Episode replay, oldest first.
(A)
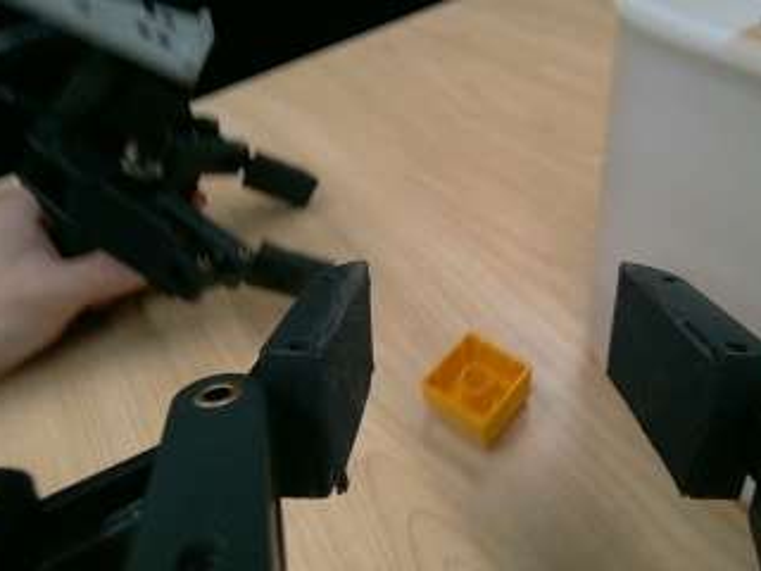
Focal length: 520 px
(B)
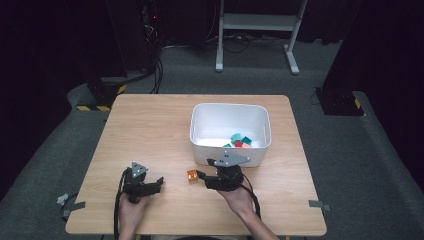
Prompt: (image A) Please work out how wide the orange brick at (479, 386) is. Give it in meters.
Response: ~0.035 meters

